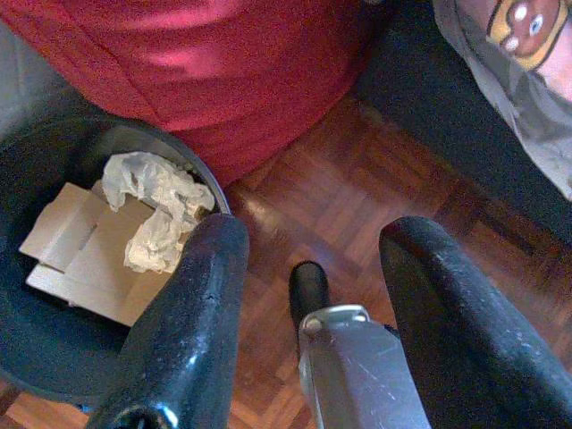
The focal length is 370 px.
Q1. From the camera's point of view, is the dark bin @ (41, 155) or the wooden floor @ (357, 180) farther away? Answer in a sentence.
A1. The wooden floor, it's more distant.

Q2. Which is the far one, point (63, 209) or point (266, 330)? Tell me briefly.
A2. Point (266, 330).

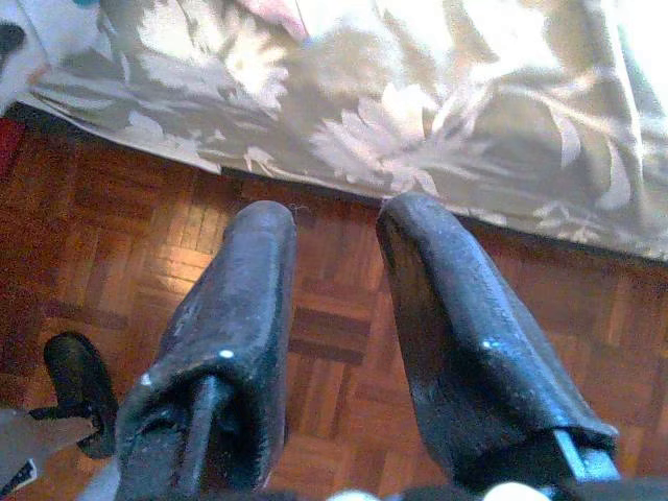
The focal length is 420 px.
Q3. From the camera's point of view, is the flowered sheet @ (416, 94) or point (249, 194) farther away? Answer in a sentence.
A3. Point (249, 194), it's more distant.

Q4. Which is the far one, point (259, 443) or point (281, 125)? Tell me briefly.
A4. Point (281, 125).

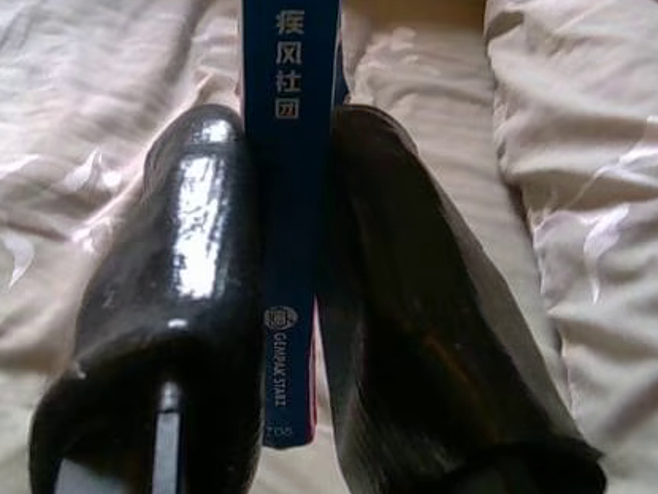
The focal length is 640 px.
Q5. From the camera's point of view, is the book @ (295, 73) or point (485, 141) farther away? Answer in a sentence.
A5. Point (485, 141), it's more distant.

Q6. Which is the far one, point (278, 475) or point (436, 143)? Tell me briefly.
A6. Point (436, 143).

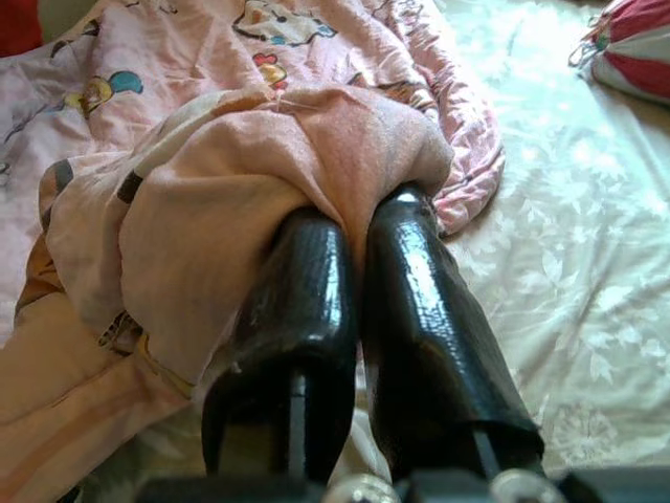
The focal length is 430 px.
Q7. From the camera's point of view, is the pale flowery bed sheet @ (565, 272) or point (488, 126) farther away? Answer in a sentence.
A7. Point (488, 126), it's more distant.

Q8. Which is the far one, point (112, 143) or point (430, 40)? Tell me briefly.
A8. Point (430, 40).

